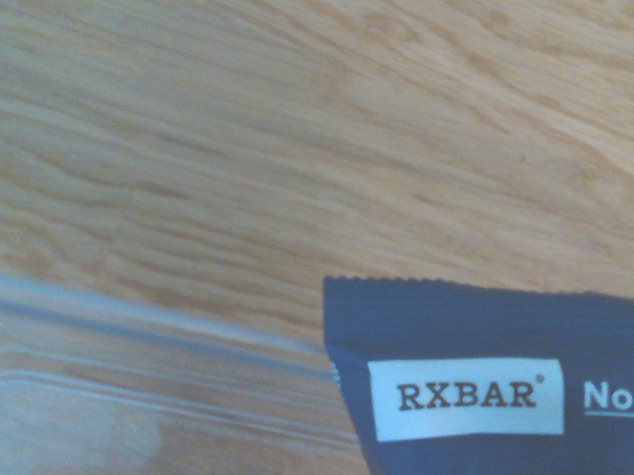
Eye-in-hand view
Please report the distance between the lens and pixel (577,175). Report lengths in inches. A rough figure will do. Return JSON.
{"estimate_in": 9}
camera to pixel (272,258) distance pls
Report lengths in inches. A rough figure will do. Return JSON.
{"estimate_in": 9}
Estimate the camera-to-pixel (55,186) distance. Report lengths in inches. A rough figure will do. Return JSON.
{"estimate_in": 8}
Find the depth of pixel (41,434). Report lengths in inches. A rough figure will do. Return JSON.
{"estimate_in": 8}
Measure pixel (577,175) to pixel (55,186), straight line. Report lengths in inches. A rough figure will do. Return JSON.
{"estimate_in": 6}
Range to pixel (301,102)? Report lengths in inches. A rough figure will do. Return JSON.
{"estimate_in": 9}
